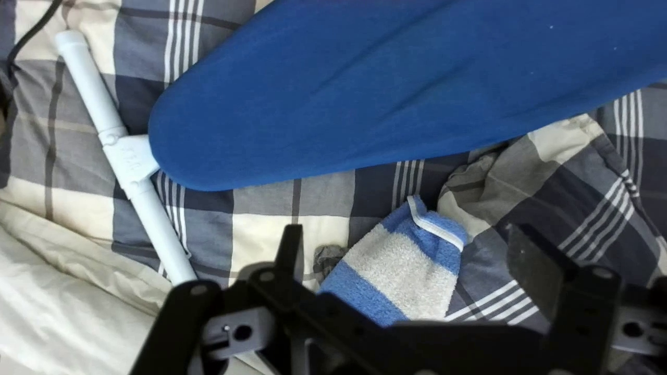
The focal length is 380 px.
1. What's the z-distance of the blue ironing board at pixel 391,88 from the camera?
about 44.6 cm
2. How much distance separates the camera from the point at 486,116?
about 46.1 cm
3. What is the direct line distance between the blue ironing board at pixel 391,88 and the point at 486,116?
about 12.2 cm
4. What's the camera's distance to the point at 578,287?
about 10.6 cm
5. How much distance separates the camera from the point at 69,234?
about 45.4 cm
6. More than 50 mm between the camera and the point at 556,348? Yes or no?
yes
